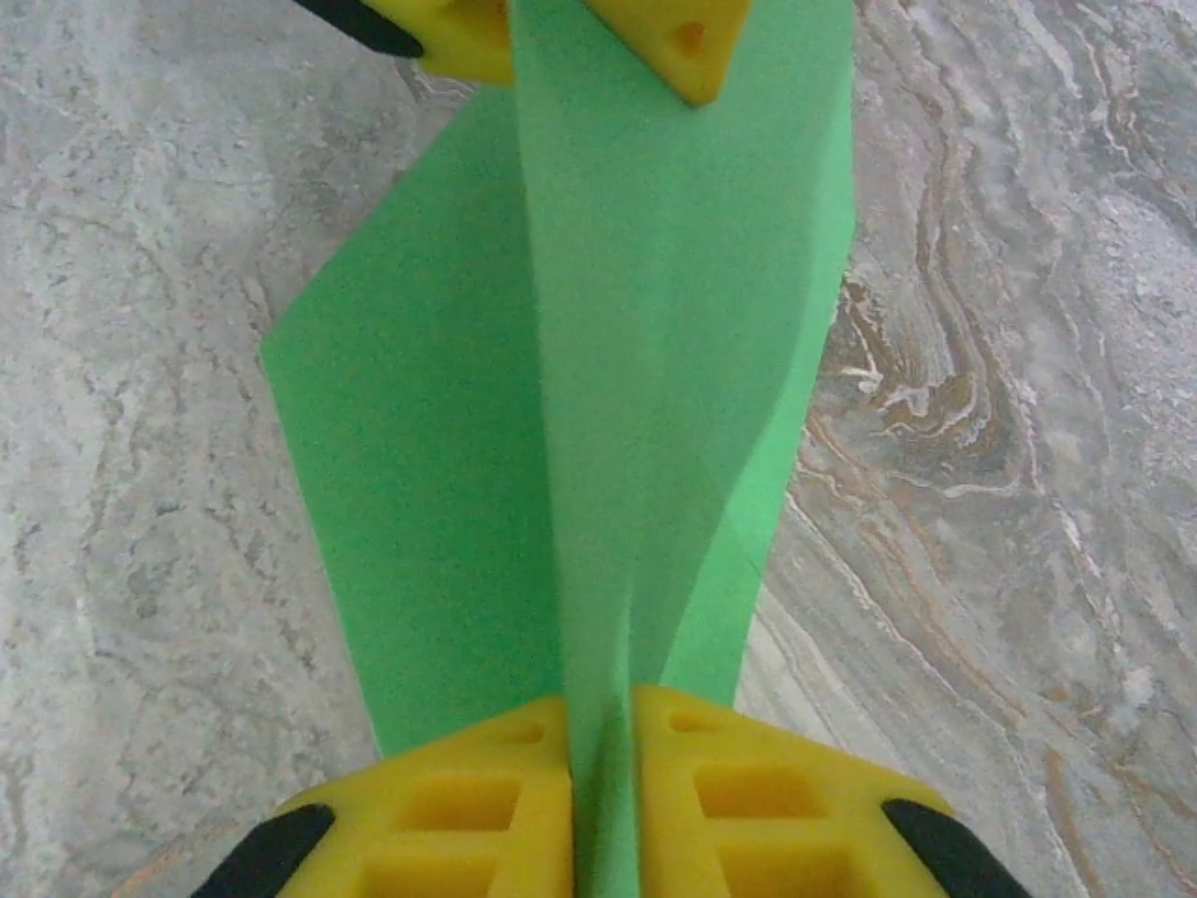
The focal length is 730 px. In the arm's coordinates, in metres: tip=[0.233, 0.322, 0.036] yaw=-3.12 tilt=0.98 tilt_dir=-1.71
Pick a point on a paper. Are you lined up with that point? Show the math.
Paper: at (462, 328)
Where the gripper would land if lowered straight down: (609, 726)
Error right in the picture ≈ -0.024 m
Error up in the picture ≈ 0.070 m
Picture right, in the arm's axes = (cos(yaw), sin(yaw)) = (cos(-3.12), sin(-3.12)) = (-1.000, -0.022)
Picture up, in the arm's axes = (-sin(yaw), cos(yaw)) = (0.022, -1.000)
Move = error right * picture right + error up * picture up = -0.024 * (-1.000, -0.022) + 0.070 * (0.022, -1.000) = (0.026, -0.069) m
Target = tip + move = (0.233, 0.322) + (0.026, -0.069) = (0.259, 0.253) m
Length of the move = sqrt(0.026^2 + (-0.069)^2) = 0.074 m
Lined up (within 0.02 m)? 0.074 >= 0.02, so no
